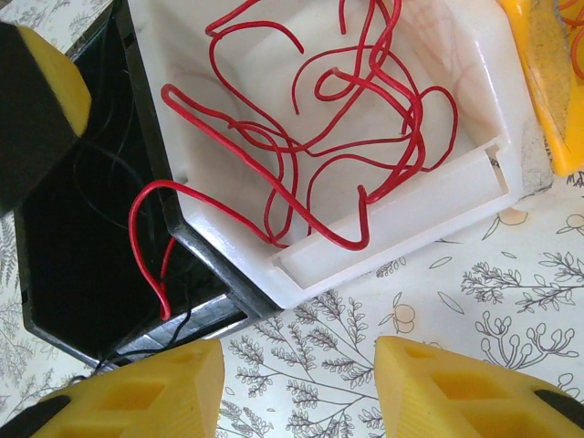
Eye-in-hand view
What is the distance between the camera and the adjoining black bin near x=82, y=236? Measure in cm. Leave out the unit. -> 22.4
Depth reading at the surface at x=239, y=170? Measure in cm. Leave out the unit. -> 17.1
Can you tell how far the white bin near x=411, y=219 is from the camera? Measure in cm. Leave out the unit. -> 13.7
